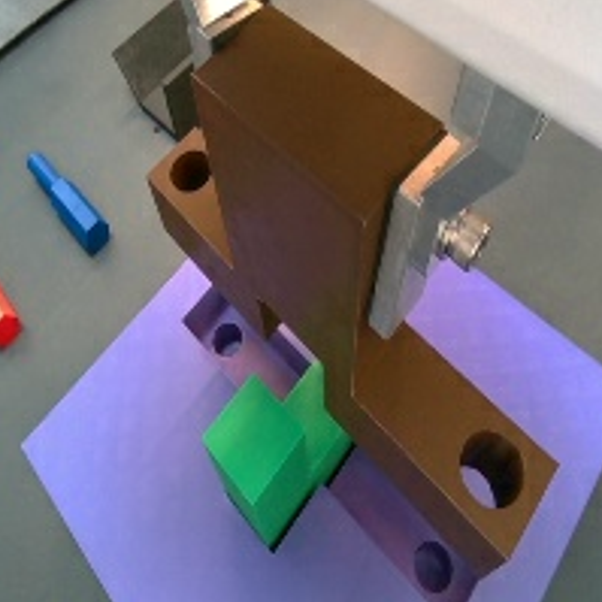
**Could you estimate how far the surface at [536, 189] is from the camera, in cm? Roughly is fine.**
37 centimeters.

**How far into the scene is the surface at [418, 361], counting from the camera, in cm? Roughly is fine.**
18 centimeters.

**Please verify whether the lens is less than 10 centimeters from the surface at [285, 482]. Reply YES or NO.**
NO.

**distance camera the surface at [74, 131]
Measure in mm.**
432 millimeters.

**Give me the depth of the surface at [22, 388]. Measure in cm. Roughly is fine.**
32 centimeters.

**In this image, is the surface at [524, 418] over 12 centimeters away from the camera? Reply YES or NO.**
YES.

